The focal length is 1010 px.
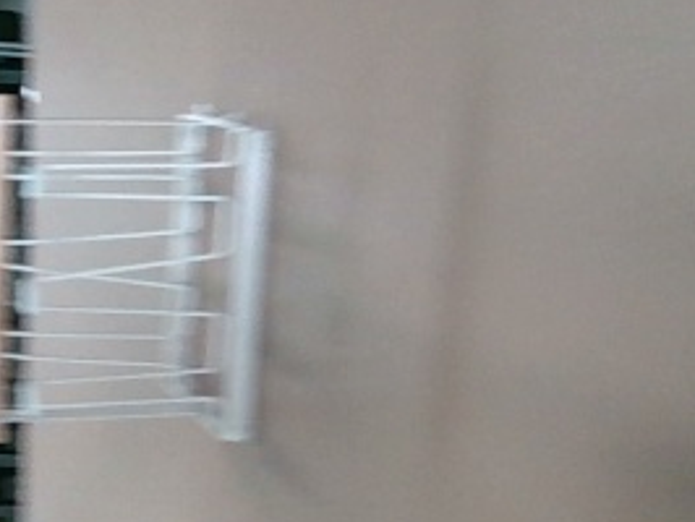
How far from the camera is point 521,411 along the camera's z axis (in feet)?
1.59

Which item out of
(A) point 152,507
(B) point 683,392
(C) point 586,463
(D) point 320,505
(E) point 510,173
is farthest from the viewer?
(A) point 152,507

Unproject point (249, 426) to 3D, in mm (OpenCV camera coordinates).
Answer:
(-75, 124, 758)

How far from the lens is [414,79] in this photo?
552mm

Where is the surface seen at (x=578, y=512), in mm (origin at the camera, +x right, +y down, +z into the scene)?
(96, 107, 454)

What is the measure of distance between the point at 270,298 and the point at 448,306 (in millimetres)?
214

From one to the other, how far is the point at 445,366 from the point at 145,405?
1.535 feet

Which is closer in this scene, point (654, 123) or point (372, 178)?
point (654, 123)

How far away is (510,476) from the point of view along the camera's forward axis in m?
0.49

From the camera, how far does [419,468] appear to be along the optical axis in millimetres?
561

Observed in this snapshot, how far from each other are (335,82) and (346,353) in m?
0.17

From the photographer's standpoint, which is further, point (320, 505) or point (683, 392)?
point (320, 505)

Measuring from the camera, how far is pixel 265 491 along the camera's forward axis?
73.8cm

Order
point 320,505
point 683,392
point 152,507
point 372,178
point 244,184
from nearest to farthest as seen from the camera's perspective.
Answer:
point 683,392 < point 372,178 < point 320,505 < point 244,184 < point 152,507

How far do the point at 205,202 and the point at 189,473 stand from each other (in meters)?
0.24

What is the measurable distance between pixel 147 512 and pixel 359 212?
0.51 m

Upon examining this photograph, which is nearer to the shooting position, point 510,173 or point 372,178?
point 510,173

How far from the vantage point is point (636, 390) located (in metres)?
0.42

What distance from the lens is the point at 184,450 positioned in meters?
0.88

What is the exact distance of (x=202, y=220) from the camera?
31.97 inches

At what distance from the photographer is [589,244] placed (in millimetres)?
443

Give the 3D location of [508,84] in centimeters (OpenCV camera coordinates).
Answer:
(7.3, -8.2, 48.5)
